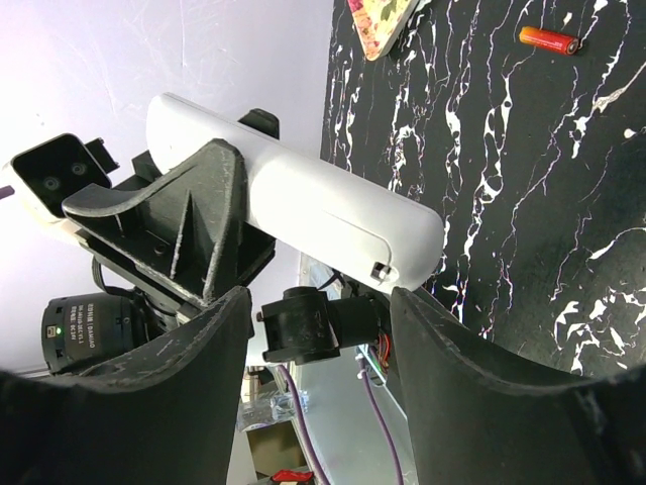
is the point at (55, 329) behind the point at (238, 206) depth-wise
Yes
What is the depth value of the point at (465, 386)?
~7.2 centimeters
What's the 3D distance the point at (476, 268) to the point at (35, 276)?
~69.3 centimeters
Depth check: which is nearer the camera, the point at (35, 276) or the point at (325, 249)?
The point at (325, 249)
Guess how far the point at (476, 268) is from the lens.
~35.5 centimeters
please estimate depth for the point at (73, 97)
~55.2 centimeters
